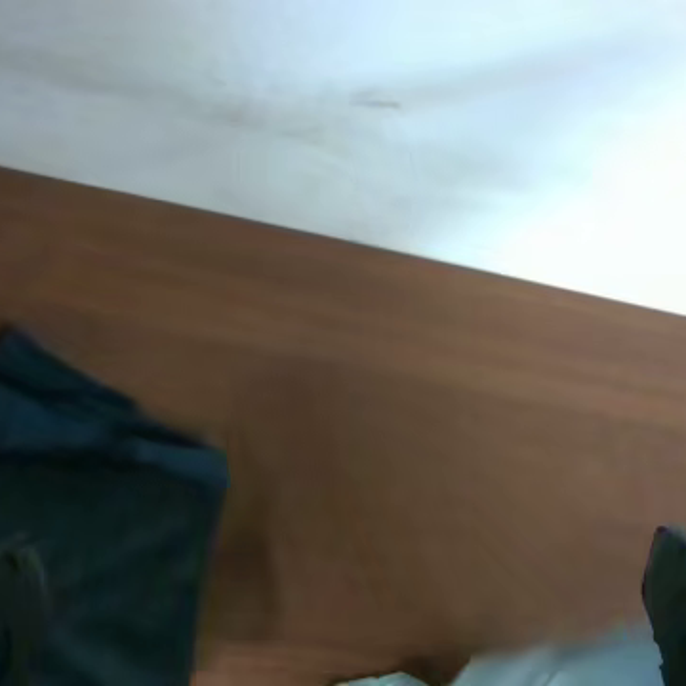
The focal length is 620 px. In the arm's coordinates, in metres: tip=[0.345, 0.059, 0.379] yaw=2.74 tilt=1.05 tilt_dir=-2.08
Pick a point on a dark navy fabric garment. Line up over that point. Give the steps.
Dark navy fabric garment: at (2, 448)
Spot straight below the gripper: below the image
Gap right in the image ≈ -0.181 m
Gap up in the image ≈ 0.148 m
Image right, in the arm's axes = (cos(yaw), sin(yaw)) = (cos(2.74), sin(2.74)) = (-0.920, 0.391)
Image up, in the arm's axes = (-sin(yaw), cos(yaw)) = (-0.391, -0.920)
Move = gap right × image right + gap up × image up = -0.181 × (-0.920, 0.391) + 0.148 × (-0.391, -0.920) = (0.109, -0.207) m
New position = tip + move = (0.345, 0.059) + (0.109, -0.207) = (0.454, -0.148) m
Distance to move = √(0.109² + (-0.207)²) = 0.234 m
Already lined up (within 0.02 m)? 0.234 ≥ 0.02, so no
